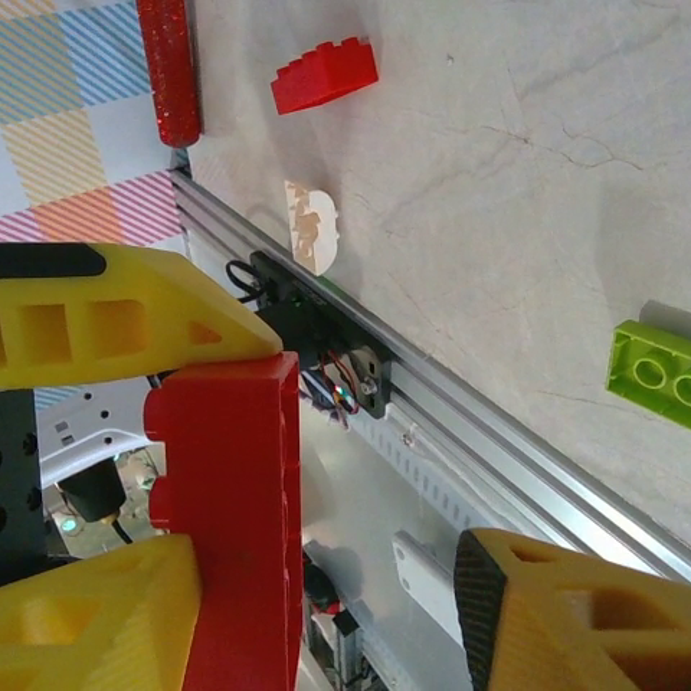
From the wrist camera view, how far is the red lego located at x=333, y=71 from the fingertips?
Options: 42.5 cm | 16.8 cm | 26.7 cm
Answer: 26.7 cm
